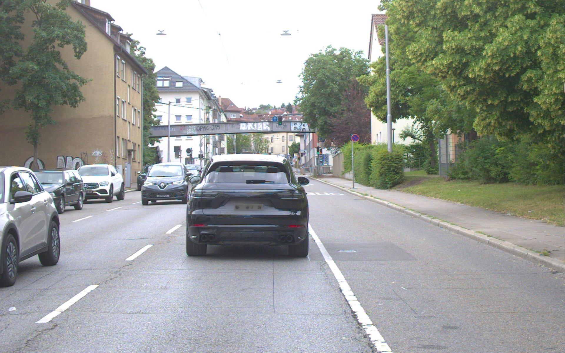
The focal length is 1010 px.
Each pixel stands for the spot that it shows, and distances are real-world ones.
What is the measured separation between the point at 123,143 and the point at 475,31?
152ft

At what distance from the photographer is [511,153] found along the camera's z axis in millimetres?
38699

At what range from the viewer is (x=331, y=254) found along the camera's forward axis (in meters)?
17.2

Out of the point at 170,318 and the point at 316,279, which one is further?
the point at 316,279

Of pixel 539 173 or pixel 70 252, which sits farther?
pixel 539 173

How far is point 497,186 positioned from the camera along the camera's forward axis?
38.6 metres

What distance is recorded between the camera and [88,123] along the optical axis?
6957 centimetres

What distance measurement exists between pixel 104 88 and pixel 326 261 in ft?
183

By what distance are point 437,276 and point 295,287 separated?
2251 millimetres

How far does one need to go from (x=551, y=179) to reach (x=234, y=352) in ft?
92.6

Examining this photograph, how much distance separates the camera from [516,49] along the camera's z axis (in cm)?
2461

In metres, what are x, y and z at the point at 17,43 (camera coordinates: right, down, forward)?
(-16.99, -8.30, 65.03)

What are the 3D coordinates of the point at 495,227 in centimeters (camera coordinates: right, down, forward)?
(464, 117, 2180)

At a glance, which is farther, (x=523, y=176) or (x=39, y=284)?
(x=523, y=176)

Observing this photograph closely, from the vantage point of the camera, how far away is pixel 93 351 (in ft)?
27.0

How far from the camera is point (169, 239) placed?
19.9 m

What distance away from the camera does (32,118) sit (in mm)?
69539

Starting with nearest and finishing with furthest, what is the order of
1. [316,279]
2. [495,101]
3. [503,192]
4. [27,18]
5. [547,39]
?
1. [316,279]
2. [547,39]
3. [495,101]
4. [503,192]
5. [27,18]

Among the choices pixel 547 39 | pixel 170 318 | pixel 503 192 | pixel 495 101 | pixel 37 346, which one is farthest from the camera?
pixel 503 192

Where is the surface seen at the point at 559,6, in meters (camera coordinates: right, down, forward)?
(7.14, -4.25, 25.81)

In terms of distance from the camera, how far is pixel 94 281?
13.0m

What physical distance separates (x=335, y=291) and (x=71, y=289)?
324 cm

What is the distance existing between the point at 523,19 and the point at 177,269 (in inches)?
544
